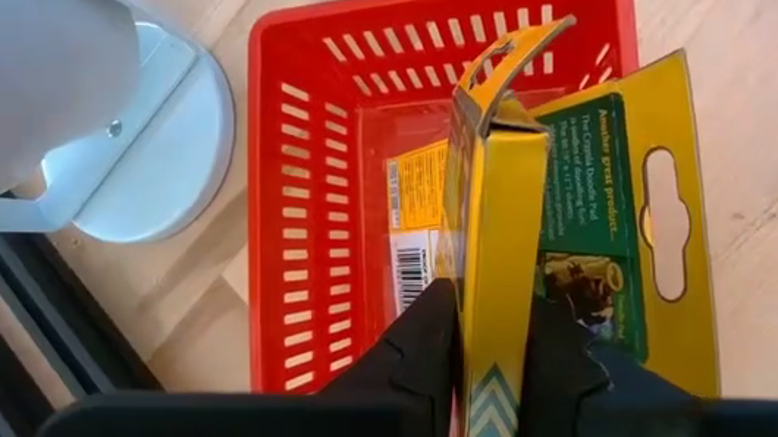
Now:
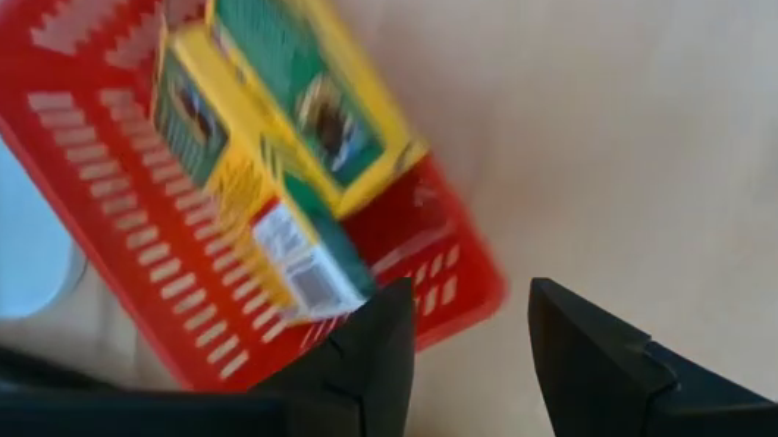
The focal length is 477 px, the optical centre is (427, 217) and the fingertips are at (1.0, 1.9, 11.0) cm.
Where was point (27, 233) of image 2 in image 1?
[162, 168]
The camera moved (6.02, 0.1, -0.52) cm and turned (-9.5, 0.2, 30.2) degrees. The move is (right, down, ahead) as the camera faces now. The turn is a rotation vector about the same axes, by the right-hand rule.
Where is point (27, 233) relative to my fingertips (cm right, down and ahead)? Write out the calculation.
Same point in image 1: (162, 168)
Lens distortion: small
Corrected for the turn = (162, 168) rotated by (9.5, -0.2, -30.2) degrees = (149, 233)
Disparity in x = 149 - 27 = 122 px
Pixels from centre = 149 - 427 = -278 px
Depth = (focal length * move right - pixels from centre * move ahead) / disparity = (477 * 6.02 - (-278) * (-0.52)) / 122 = (2871.54 - 144.56) / 122 = 2726.98 / 122 = 22.4 cm
Right of the camera ≈ -19.1 cm
Down from the camera ≈ 0.8 cm
From the fingertips = (right, down, depth) - fingertips = (-19.1, 0.8, 22.4) - (1.0, 1.9, 11.0) = (-20.1, -1.1, 11.4) cm
Between the fingers? no
